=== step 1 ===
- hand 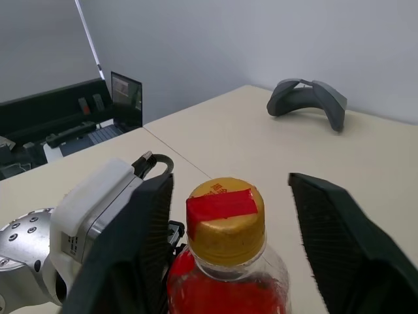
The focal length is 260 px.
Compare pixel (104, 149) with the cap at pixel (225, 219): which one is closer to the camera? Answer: The cap at pixel (225, 219)
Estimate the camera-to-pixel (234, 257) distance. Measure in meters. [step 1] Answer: 0.084 m
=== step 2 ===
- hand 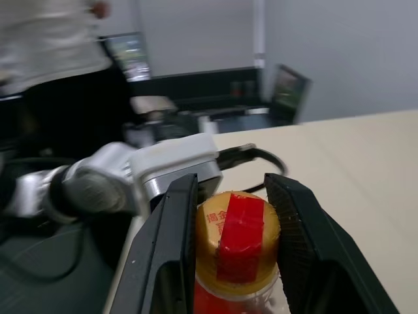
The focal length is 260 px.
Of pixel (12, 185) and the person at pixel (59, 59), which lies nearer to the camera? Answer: Pixel (12, 185)
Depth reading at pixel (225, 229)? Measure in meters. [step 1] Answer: 0.081 m
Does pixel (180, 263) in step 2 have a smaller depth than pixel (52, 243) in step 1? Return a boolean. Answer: True
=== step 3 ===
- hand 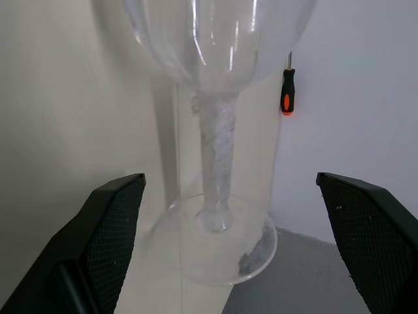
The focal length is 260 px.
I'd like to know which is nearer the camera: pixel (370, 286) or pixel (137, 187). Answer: Pixel (370, 286)
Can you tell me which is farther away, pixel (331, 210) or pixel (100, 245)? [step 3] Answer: Pixel (331, 210)
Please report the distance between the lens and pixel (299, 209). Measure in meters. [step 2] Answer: 0.073 m
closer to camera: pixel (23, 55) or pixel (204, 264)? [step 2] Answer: Pixel (204, 264)
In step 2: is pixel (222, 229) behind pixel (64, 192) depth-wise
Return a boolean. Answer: False
